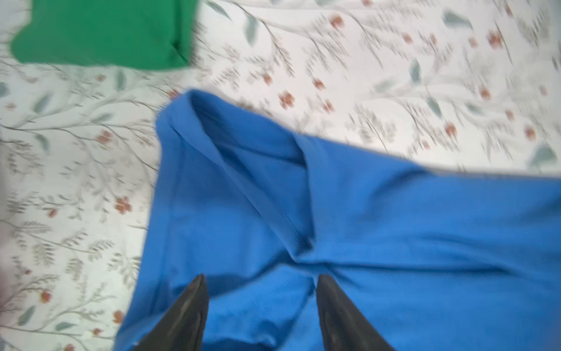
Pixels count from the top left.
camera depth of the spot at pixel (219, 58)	22.7 cm
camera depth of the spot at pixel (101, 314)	20.1 cm
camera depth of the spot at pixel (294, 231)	19.3 cm
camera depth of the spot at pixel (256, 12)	23.1 cm
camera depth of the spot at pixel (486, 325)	17.9 cm
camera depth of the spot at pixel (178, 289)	19.5 cm
